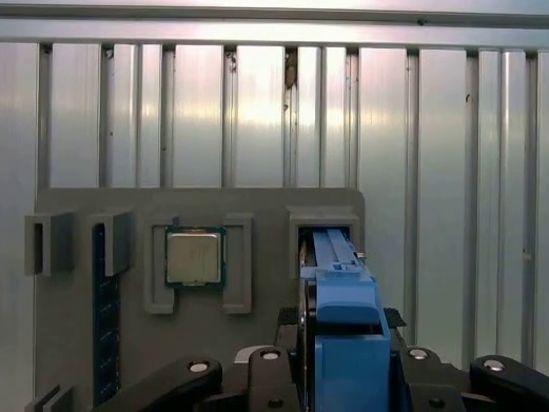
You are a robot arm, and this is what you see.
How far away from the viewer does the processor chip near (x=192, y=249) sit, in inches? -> 9.8 inches
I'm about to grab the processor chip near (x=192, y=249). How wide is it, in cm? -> 3.3 centimeters
